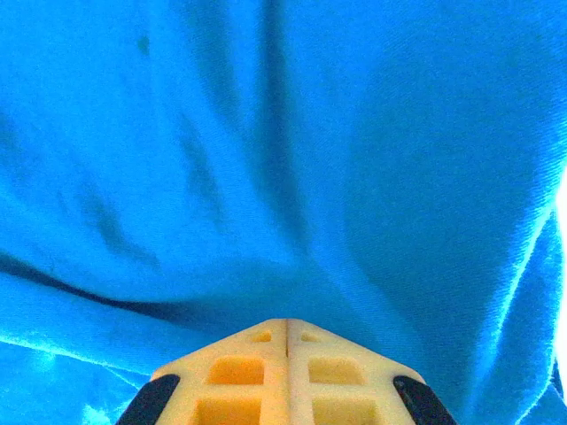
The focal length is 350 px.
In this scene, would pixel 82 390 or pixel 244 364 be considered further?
pixel 82 390

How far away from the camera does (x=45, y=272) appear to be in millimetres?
158

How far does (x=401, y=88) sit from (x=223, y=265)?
8.8 centimetres

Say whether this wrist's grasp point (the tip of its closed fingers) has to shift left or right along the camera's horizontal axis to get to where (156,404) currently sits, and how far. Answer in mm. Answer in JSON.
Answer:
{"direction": "left", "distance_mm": 22}

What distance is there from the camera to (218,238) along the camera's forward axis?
0.133 metres

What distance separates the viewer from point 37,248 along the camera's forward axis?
0.157 m

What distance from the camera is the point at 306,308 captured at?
13.0cm

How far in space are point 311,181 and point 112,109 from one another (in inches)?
3.15

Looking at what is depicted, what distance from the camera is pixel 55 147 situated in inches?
5.49

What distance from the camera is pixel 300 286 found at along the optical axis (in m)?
0.129

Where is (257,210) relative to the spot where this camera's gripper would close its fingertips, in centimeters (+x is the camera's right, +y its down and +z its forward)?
(-1.0, -3.4, 3.1)

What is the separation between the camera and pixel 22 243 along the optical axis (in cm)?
15.9

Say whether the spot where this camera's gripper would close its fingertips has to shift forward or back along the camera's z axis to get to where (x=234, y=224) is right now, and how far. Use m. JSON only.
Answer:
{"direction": "forward", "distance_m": 0.036}

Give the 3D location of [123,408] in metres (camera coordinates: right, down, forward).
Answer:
(-0.076, 0.095, 0.166)

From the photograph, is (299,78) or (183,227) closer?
(299,78)

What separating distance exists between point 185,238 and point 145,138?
0.041m

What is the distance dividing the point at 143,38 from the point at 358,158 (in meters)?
0.084

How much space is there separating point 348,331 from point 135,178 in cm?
9.9

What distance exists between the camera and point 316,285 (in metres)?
0.126

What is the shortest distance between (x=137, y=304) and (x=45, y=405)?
0.111 meters

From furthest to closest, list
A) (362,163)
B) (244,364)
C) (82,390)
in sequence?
(82,390) > (362,163) > (244,364)

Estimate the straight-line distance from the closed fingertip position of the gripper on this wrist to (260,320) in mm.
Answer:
45

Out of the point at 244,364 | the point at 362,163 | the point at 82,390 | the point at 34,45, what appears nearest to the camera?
the point at 244,364

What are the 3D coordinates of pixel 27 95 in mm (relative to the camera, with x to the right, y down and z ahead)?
(-99, -46, 135)

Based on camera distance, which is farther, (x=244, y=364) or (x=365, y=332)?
(x=365, y=332)

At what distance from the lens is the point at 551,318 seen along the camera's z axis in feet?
0.288

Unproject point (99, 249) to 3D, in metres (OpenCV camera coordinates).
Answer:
(-0.078, 0.016, 0.148)
